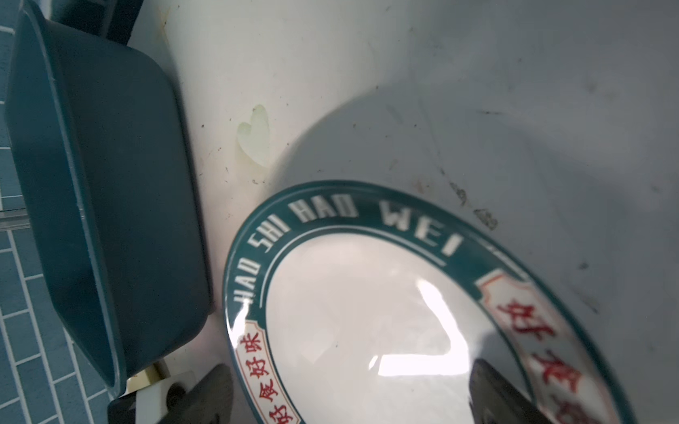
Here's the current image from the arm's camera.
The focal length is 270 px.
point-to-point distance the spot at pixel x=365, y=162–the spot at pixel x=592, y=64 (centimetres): 7.7
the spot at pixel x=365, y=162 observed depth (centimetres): 12.3
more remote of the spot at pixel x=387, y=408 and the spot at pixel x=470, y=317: spot at pixel x=387, y=408
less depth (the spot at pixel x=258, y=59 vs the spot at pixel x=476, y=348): spot at pixel x=476, y=348
